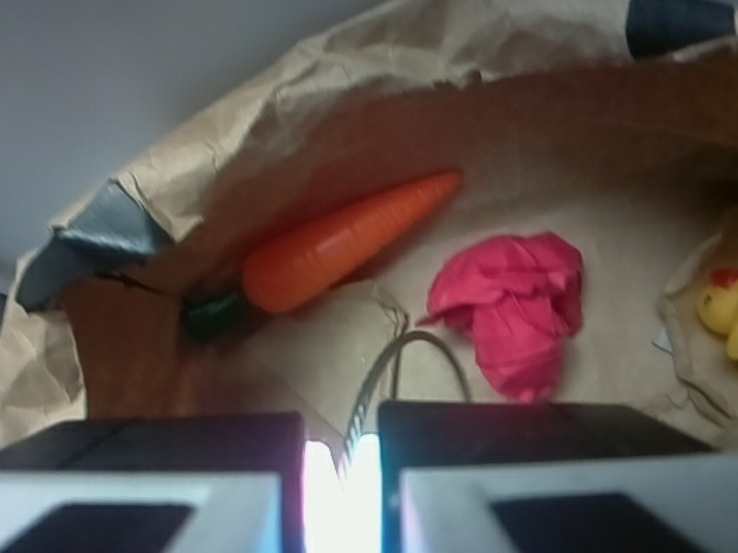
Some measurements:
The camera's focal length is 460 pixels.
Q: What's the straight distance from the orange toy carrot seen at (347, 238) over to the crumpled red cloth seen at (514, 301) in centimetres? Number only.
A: 6.6
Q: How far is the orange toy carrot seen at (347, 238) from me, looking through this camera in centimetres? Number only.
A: 18.2
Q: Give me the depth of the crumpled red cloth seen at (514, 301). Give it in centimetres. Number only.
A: 15.3
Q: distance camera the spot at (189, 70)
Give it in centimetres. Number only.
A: 14.2
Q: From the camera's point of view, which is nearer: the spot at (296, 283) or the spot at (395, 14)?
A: spot at (395, 14)
